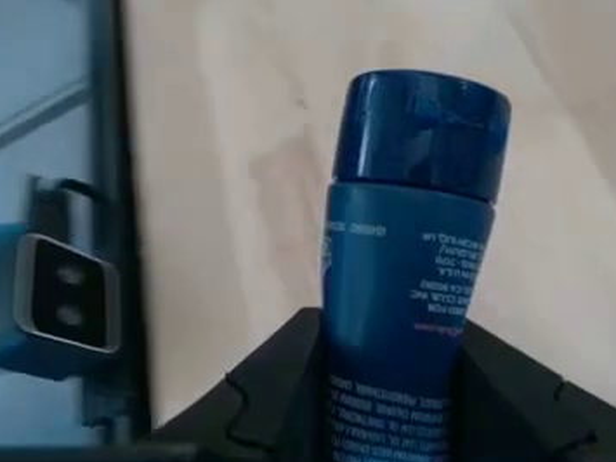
[request] How far is pixel column 157, row 363 from me, looking through this camera? Use a full sentence.
[reply] The camera is separated from pixel column 157, row 363 by 23.4 cm.
[request] Tell me the distance between pixel column 361, row 250 and pixel column 157, row 363. Use a full sentence.
[reply] The vector from pixel column 361, row 250 to pixel column 157, row 363 has a length of 17.1 cm.
[request] What is the depth value of pixel column 509, row 362? Use a full sentence.
[reply] Along the camera's viewing axis, pixel column 509, row 362 is 8.1 cm out.
[request] Give me the range from the camera to pixel column 366, row 370. Use a full sentence.
[reply] From where the picture was taken, pixel column 366, row 370 is about 8.7 cm away.
[request] Give the depth of pixel column 275, row 381 relative to the camera. Use a full sentence.
[reply] From the viewpoint of this photo, pixel column 275, row 381 is 7.4 cm away.
[request] Estimate how far from the lens pixel column 366, row 141 is. Use a full sentence.
[reply] Pixel column 366, row 141 is at a depth of 8.8 cm.
[request] How far from pixel column 275, row 381 is pixel column 438, row 117? Use a full sentence.
[reply] Taking depth into account, pixel column 438, row 117 and pixel column 275, row 381 are 4.5 cm apart.
[request] Taking depth into account, what's the distance between pixel column 366, row 370 and pixel column 366, row 141? Use a full sentence.
[reply] The 3D distance between pixel column 366, row 370 and pixel column 366, row 141 comes to 3.6 cm.
